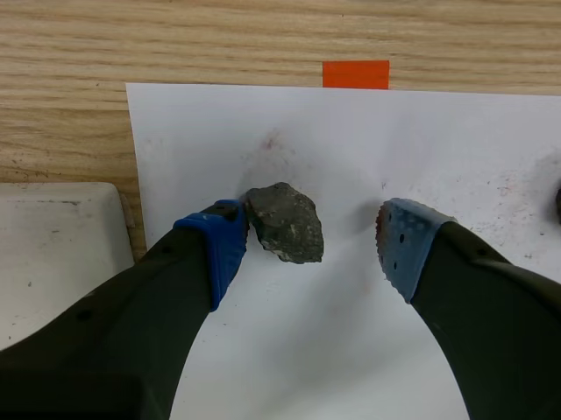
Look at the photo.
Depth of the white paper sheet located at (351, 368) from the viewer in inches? ~5.9 in
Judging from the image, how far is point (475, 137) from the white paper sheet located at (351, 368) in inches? ~4.2 in
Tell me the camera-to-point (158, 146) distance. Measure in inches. ~4.2 in
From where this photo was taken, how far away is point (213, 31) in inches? ~3.8 in
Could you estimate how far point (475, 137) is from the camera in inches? ~4.4 in
